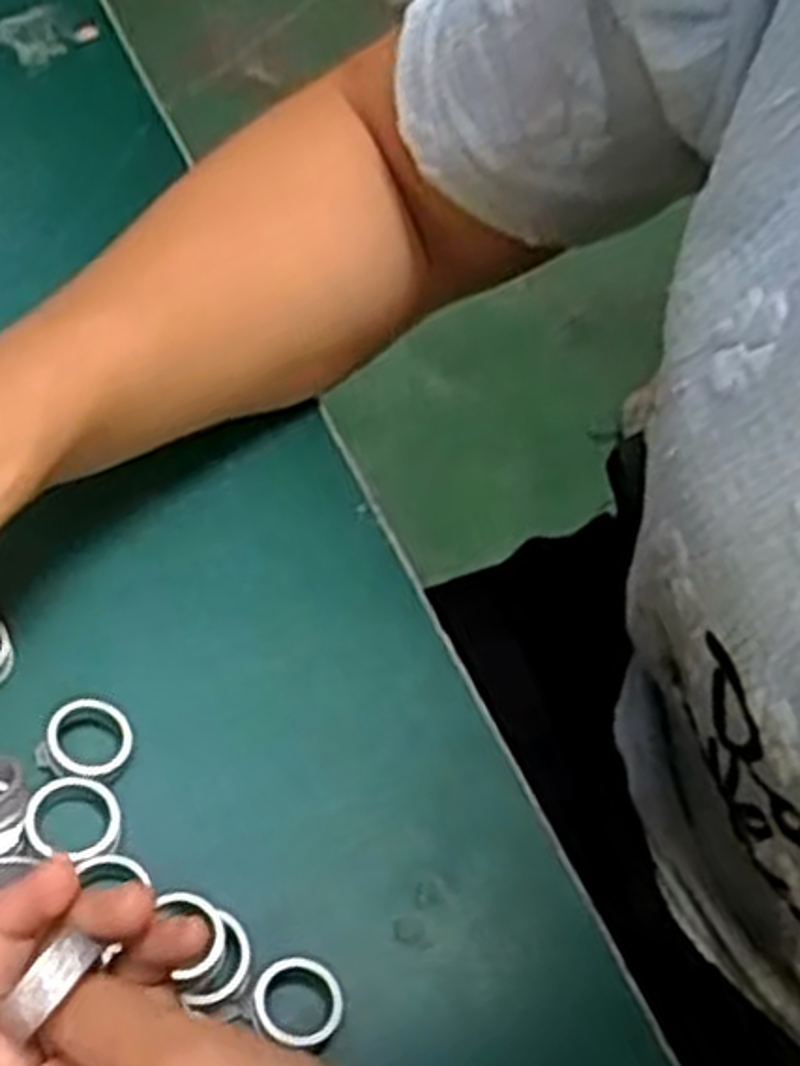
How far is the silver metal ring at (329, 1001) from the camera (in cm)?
32.4
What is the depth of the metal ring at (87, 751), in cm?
35.1
